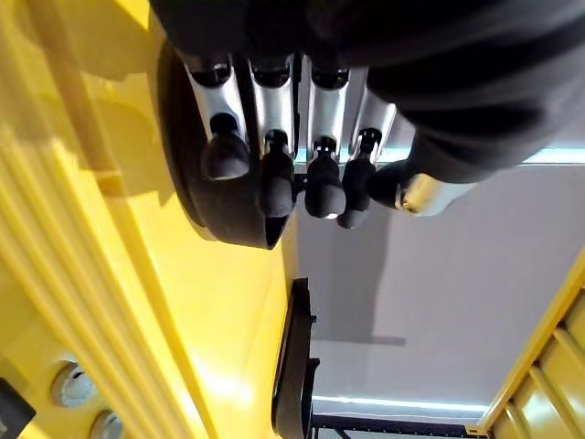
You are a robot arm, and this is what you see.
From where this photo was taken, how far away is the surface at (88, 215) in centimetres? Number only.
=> 11.0
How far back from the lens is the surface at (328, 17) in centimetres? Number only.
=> 5.1
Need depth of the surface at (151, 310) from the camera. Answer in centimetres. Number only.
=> 14.5
